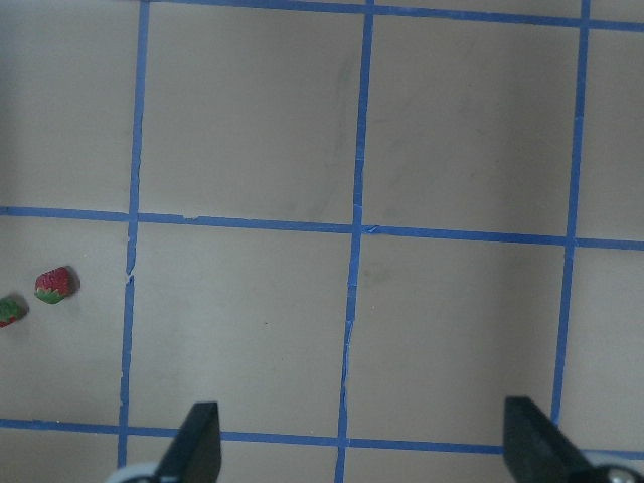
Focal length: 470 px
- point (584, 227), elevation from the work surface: 0.0 centimeters
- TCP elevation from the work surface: 35.3 centimeters
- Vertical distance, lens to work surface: 51.1 centimeters
